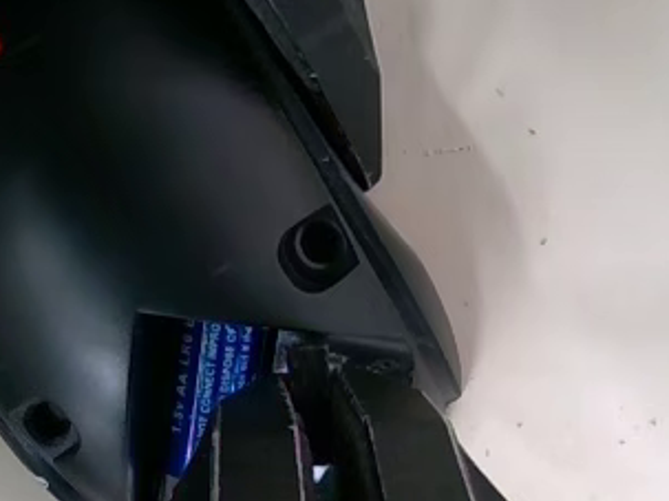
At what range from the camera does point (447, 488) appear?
71mm

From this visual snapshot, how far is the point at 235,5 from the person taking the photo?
4.13 inches

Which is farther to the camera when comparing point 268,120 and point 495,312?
point 495,312

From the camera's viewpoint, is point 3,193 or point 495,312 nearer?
point 3,193

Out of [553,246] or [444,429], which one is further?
[553,246]

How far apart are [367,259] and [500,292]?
0.031m

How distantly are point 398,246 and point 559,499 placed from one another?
0.052 metres

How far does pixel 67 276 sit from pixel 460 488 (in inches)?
2.12

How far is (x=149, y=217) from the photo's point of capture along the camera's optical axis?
100 mm

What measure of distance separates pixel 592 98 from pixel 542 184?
0.043ft

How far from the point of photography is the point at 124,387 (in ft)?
0.336

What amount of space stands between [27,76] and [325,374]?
1.97 inches

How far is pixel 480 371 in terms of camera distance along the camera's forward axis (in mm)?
133

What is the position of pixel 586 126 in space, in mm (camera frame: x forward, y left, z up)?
(128, -34, 17)

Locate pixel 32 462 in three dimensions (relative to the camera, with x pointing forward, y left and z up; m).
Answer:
(0.112, 0.040, -0.028)

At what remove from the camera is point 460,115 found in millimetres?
128

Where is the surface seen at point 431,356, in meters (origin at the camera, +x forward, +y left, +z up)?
(0.116, -0.013, -0.014)

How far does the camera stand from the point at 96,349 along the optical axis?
10.2 cm

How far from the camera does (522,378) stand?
133 millimetres

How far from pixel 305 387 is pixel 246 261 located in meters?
0.016

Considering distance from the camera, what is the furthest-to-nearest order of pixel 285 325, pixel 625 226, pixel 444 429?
pixel 625 226
pixel 285 325
pixel 444 429

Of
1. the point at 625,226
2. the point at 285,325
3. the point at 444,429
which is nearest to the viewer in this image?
the point at 444,429

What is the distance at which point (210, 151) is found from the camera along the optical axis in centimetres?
10.2
